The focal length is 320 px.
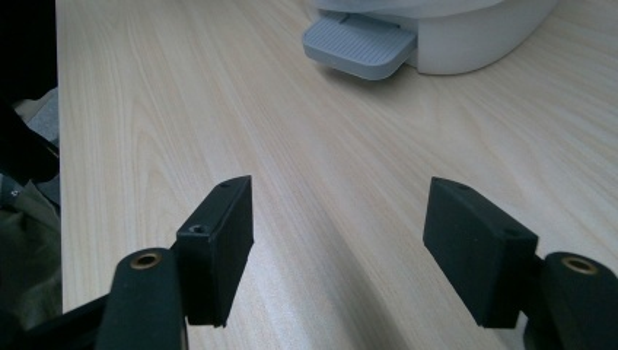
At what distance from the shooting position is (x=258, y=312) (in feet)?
0.495

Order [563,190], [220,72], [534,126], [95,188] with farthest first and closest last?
[220,72] → [95,188] → [534,126] → [563,190]

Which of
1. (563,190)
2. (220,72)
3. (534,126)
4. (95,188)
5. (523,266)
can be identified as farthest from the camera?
(220,72)

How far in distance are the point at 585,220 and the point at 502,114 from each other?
68 millimetres

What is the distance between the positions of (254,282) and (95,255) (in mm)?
106

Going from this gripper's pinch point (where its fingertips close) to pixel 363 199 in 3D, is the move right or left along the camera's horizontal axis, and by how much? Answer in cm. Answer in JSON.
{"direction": "right", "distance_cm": 2.1}

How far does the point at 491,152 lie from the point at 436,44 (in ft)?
0.223

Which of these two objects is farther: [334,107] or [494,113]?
[334,107]

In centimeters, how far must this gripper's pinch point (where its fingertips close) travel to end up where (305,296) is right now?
6.4

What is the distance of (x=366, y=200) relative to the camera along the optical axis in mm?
169

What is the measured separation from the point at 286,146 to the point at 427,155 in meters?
0.084

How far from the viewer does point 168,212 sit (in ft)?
0.638

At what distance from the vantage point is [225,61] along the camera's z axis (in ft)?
0.855

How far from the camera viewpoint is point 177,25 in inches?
12.21

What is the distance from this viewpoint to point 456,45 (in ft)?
0.589

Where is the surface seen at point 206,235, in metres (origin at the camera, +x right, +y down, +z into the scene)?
(-0.022, 0.013, 0.067)

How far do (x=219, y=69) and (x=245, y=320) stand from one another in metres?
0.193

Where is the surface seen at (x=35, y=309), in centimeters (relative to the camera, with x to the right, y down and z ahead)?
(-22.3, 11.0, 25.7)

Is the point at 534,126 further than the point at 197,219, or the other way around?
the point at 534,126

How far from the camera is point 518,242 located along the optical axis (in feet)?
0.217

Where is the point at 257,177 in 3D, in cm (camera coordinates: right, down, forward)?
(-3.1, 0.1, 19.3)

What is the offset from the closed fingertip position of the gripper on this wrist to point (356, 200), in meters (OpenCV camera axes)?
(0.017, 0.007, 0.058)

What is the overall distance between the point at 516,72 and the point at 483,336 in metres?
0.153

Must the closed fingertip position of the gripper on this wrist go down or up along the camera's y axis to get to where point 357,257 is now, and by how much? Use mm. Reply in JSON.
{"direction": "down", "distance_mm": 34}

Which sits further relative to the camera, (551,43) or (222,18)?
(222,18)

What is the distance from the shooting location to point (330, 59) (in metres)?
0.194

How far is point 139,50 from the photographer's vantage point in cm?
30.1
